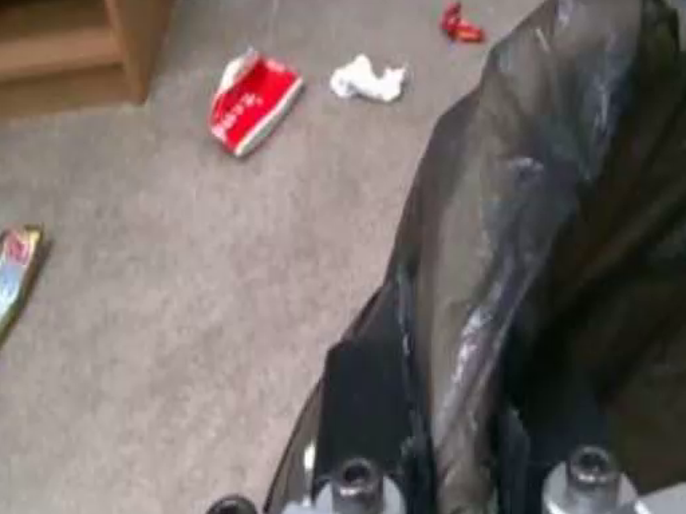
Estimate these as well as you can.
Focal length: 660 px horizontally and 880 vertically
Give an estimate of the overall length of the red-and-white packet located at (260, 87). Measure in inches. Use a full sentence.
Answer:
The length of the red-and-white packet located at (260, 87) is about 5.7 in.
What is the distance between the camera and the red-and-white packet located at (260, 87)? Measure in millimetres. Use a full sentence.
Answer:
The estimated depth of the red-and-white packet located at (260, 87) from the camera is 964 mm.
